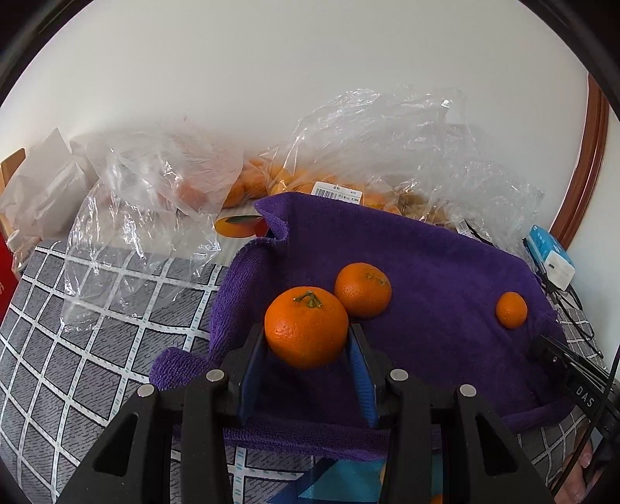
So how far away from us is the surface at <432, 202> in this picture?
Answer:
10.6 in
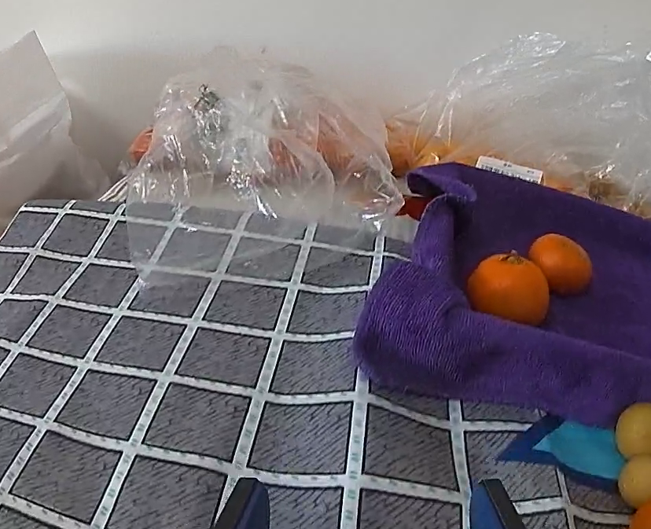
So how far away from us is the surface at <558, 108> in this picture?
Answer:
16.1 in
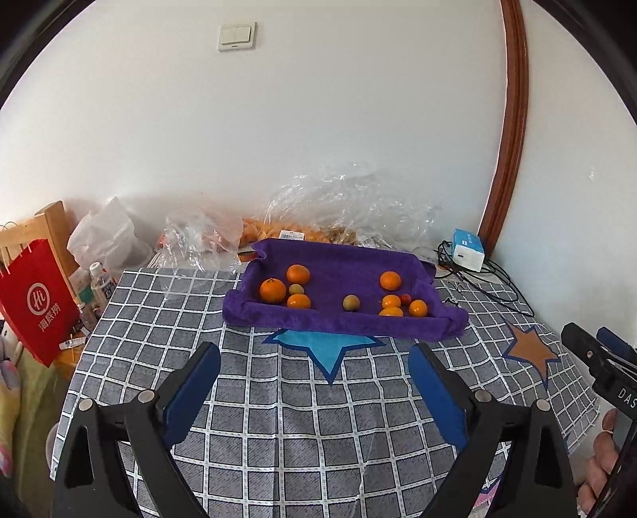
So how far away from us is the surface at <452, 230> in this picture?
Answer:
27.0 in
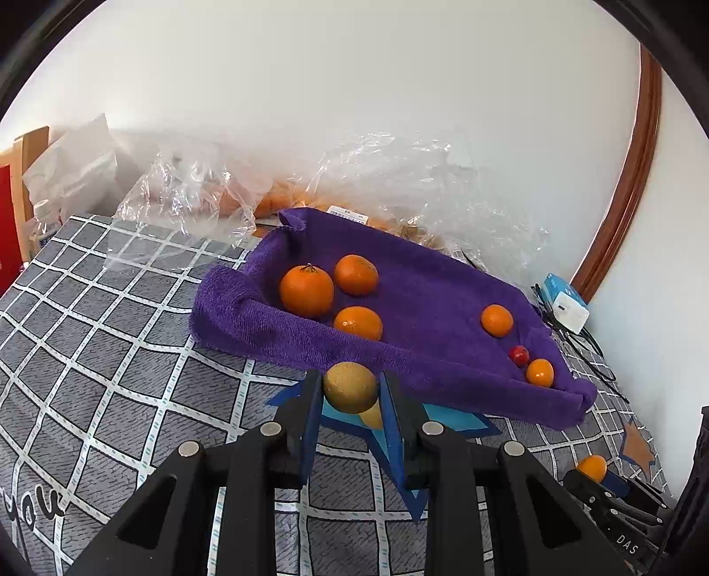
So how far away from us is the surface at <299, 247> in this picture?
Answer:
10.3 in
